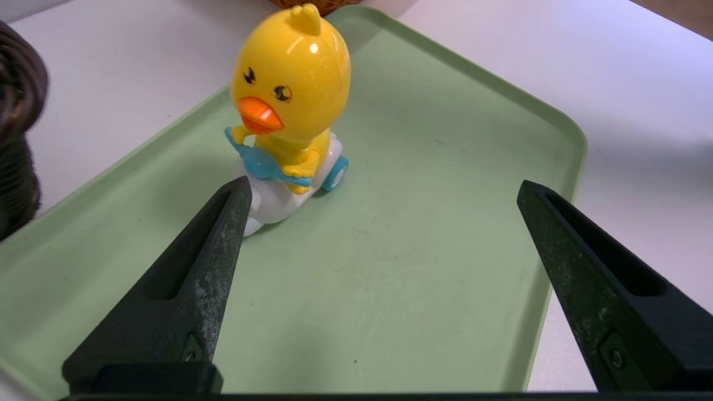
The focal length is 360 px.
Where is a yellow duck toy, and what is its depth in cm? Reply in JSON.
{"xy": [293, 68], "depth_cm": 14.4}
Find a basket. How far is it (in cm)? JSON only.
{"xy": [23, 73], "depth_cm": 13.2}
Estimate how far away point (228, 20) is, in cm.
32.8
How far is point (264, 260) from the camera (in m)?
0.21
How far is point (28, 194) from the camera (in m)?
0.17
